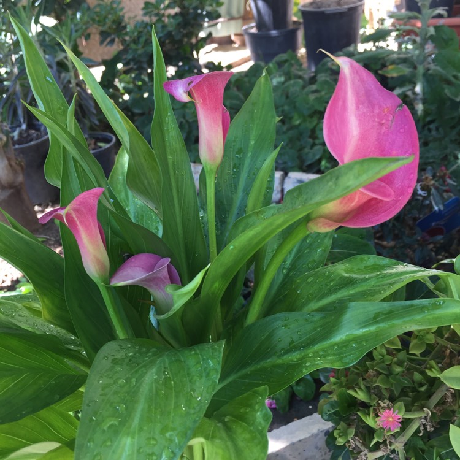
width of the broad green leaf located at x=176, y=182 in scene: 6.6 centimetres
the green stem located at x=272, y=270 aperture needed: 1.1 centimetres
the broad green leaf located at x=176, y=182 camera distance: 76.8 centimetres
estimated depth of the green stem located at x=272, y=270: 72.1 centimetres
